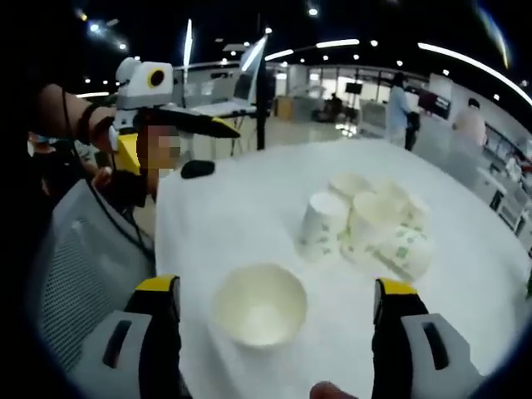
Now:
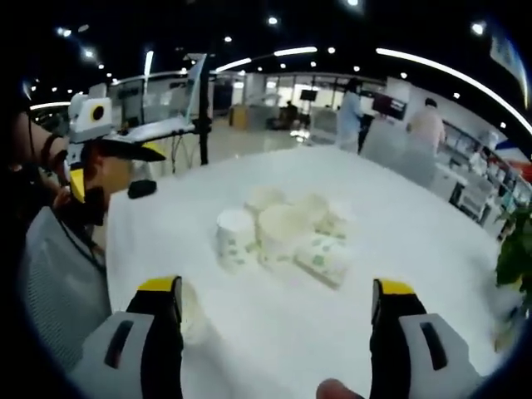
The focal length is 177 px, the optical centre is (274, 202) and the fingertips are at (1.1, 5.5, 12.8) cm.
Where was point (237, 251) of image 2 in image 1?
[328, 238]
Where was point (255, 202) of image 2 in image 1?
[342, 186]
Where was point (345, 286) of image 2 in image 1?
[422, 281]
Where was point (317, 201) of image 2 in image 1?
[395, 191]
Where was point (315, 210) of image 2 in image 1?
[397, 200]
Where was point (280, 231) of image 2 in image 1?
[375, 218]
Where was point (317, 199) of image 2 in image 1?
[396, 189]
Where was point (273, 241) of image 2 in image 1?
[366, 229]
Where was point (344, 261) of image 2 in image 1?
[425, 255]
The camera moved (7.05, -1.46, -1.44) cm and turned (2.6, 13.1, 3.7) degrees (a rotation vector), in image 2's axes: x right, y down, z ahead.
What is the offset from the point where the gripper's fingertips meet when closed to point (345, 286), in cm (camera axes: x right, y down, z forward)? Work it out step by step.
Same point in image 1: (422, 281)
Lens distortion: too large to triangulate
Depth ≈ 24.4 cm
Right of the camera ≈ 11.3 cm
Down from the camera ≈ 13.5 cm
Offset = (right, down, depth) - fingertips = (11.3, 13.5, 24.4) - (1.1, 5.5, 12.8) = (10.2, 8.0, 11.6) cm
Between the fingers? no
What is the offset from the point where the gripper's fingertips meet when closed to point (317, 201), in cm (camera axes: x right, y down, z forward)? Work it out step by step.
Same point in image 1: (395, 191)
Lens distortion: too large to triangulate
Depth ≈ 30.0 cm
Right of the camera = (x - centre x) × depth / focal length = (317 - 274) × 30.0 / 177 = 7.3 cm
Down from the camera = (y - centre y) × depth / focal length = (201 - 202) × 30.0 / 177 = -0.2 cm
Offset = (right, down, depth) - fingertips = (7.3, -0.2, 30.0) - (1.1, 5.5, 12.8) = (6.2, -5.7, 17.2) cm
Between the fingers? no
